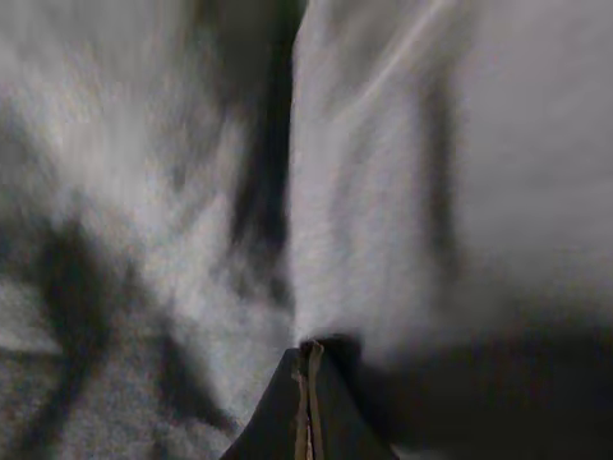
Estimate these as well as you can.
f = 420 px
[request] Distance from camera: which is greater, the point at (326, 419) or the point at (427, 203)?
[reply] The point at (427, 203) is farther.
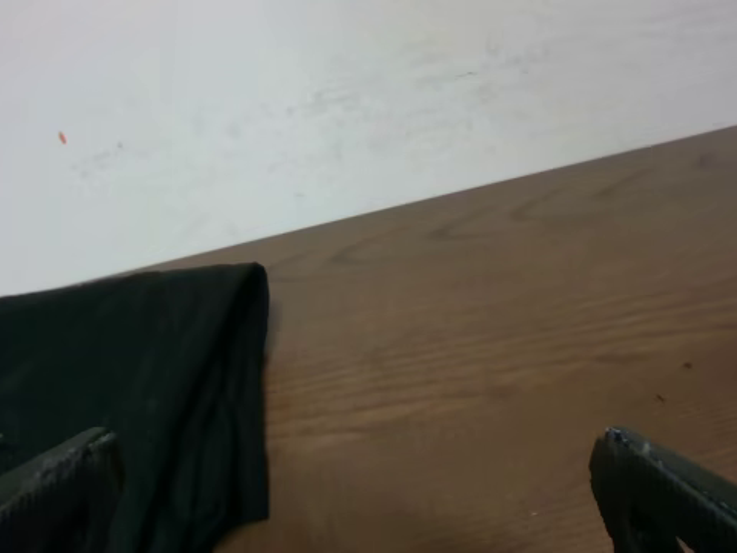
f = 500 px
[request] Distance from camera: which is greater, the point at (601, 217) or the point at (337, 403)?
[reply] The point at (601, 217) is farther.
